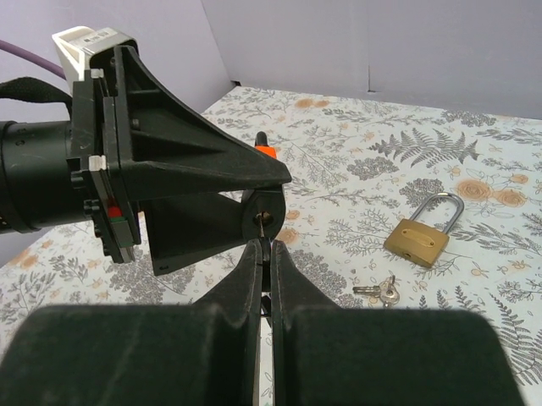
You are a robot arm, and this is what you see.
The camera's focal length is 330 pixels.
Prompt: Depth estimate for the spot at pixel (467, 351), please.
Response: About 3.2cm.

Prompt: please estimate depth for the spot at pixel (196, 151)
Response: About 16.6cm.

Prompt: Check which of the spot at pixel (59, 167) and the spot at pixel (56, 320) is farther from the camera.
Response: The spot at pixel (59, 167).

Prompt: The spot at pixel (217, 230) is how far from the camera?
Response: About 20.8cm.

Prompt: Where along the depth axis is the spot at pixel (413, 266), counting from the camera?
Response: About 37.2cm.

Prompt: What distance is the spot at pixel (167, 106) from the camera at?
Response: About 17.7cm.

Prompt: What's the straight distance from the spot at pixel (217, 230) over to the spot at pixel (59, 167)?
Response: About 9.1cm.

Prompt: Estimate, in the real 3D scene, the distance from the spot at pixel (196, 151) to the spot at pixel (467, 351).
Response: About 15.1cm.

